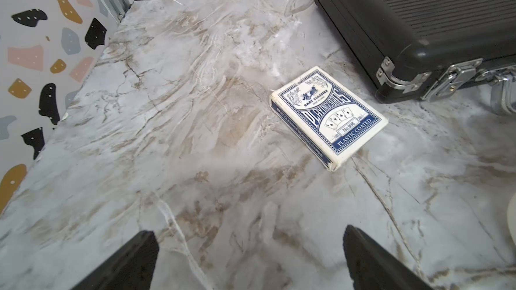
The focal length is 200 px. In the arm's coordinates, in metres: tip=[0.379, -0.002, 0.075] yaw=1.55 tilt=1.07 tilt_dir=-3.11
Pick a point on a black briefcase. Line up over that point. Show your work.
Black briefcase: at (428, 11)
Where the gripper would land: (258, 250)
Error right in the picture ≈ 0.158 m
Error up in the picture ≈ 0.164 m
Picture right, in the arm's axes = (cos(yaw), sin(yaw)) = (cos(1.55), sin(1.55)) = (0.021, 1.000)
Picture up, in the arm's axes = (-sin(yaw), cos(yaw)) = (-1.000, 0.021)
Move = error right × picture right + error up × picture up = 0.158 × (0.021, 1.000) + 0.164 × (-1.000, 0.021) = (-0.161, 0.161) m
New position = tip + move = (0.379, -0.002) + (-0.161, 0.161) = (0.218, 0.159) m
Length of the move = √((-0.161)² + 0.161²) = 0.228 m
Lined up already (within 0.02 m)? 0.228 ≥ 0.02, so no
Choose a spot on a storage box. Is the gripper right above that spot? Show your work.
Storage box: at (333, 121)
Where the gripper would land: (258, 250)
Error right in the picture ≈ 0.072 m
Error up in the picture ≈ 0.093 m
Picture right, in the arm's axes = (cos(yaw), sin(yaw)) = (cos(1.55), sin(1.55)) = (0.021, 1.000)
Picture up, in the arm's axes = (-sin(yaw), cos(yaw)) = (-1.000, 0.021)
Move = error right × picture right + error up × picture up = 0.072 × (0.021, 1.000) + 0.093 × (-1.000, 0.021) = (-0.091, 0.074) m
New position = tip + move = (0.379, -0.002) + (-0.091, 0.074) = (0.288, 0.072) m
Length of the move = √((-0.091)² + 0.074²) = 0.117 m
Lined up (within 0.02 m)? 0.117 ≥ 0.02, so no
